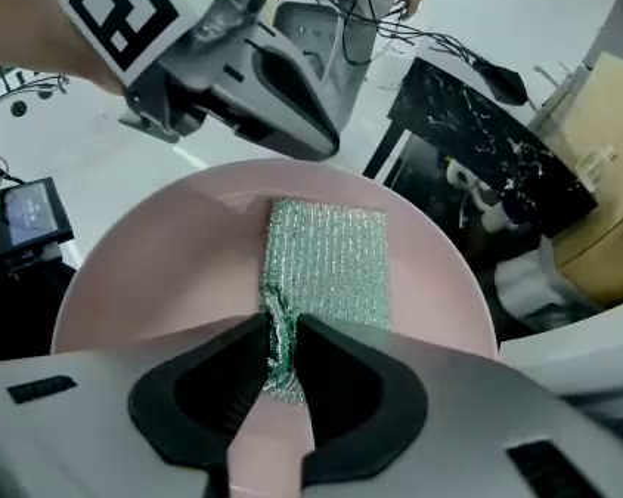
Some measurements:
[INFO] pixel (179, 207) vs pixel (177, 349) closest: Pixel (177, 349)
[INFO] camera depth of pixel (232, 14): 0.074 metres
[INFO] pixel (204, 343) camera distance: 0.078 metres
